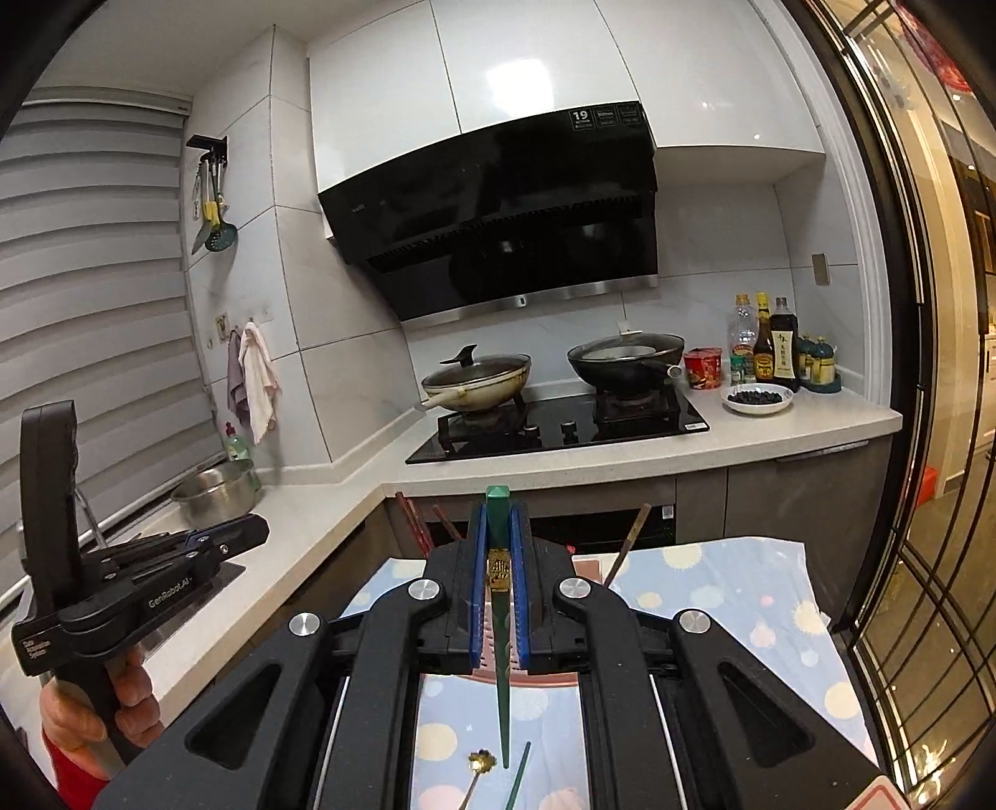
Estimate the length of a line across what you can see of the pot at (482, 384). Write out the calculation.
Physical size ~ 28.8 cm
Edges: (426, 377), (526, 380)
Apparent size = sqrt((526 - 426)**2 + (380 - 377)**2) = 100 px
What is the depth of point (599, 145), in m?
0.723
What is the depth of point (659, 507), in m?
0.768
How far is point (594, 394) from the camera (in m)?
1.241
